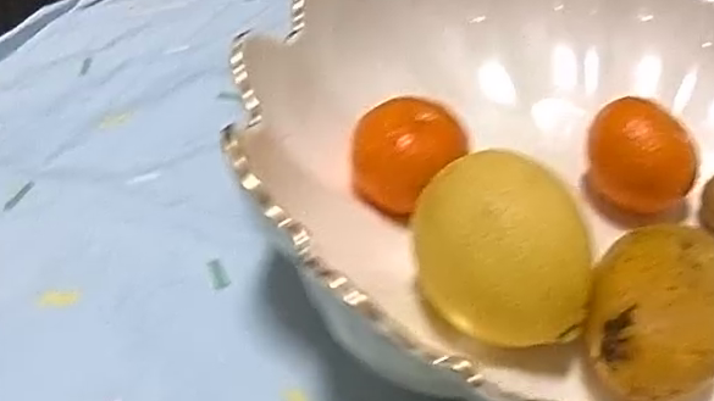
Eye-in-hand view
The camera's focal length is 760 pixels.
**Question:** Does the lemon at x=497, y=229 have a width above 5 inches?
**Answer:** no

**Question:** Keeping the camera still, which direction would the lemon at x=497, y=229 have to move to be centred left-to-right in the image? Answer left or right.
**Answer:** left

